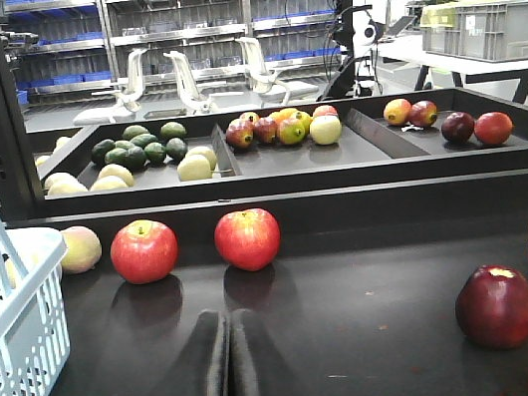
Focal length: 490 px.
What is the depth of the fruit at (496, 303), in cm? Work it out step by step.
Actual size ≈ 8.4 cm
Endpoints: (496, 265), (496, 348)
Apparent size = 348 - 265 = 83 px
Distance = focal length * actual size / apparent size = 490 * 8.4 / 83 = 49.6 cm
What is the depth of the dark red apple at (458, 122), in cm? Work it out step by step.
Actual size ≈ 7.4 cm
Endpoints: (458, 112), (458, 143)
Apparent size = 143 - 112 = 31 px
Distance = focal length * actual size / apparent size = 490 * 7.4 / 31 = 117.0 cm
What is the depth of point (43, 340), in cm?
50.1
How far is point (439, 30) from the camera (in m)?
2.39
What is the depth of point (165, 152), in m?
1.36
